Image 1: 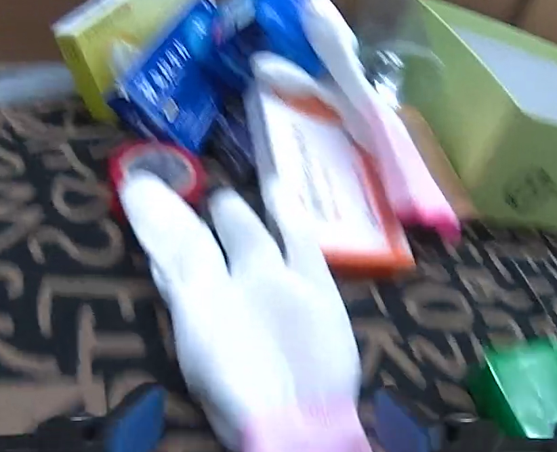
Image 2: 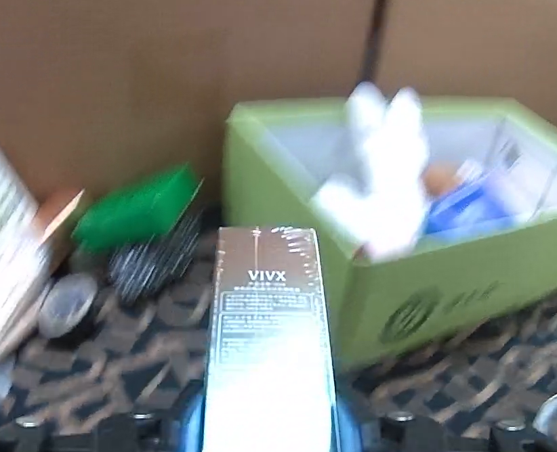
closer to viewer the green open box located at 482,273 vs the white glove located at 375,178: the green open box
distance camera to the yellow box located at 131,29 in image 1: 27.2 cm
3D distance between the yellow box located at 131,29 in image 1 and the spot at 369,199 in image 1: 16.8 cm
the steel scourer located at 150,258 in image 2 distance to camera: 29.8 cm
